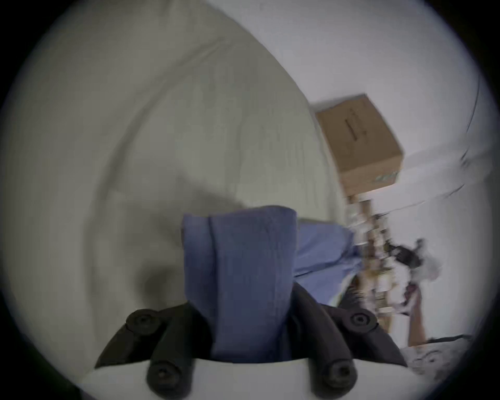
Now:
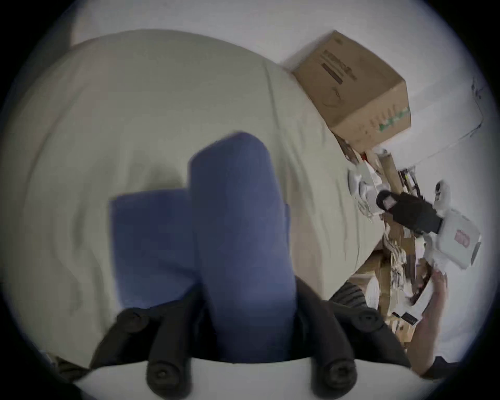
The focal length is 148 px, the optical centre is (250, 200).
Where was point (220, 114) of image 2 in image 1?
[301, 151]
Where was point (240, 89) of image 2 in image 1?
[303, 132]
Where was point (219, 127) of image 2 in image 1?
[302, 161]
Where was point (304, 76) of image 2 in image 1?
[327, 123]
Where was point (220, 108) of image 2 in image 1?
[300, 146]
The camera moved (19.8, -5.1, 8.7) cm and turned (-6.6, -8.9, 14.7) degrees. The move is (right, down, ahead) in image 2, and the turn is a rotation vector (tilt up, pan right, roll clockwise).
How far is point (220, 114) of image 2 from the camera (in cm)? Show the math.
Match in image 1: (301, 151)
Lens distortion: too large to triangulate
Depth by eye ≈ 23.6 cm
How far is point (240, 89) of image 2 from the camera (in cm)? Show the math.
Match in image 1: (303, 132)
Lens distortion: too large to triangulate
Depth by eye ≈ 30.1 cm
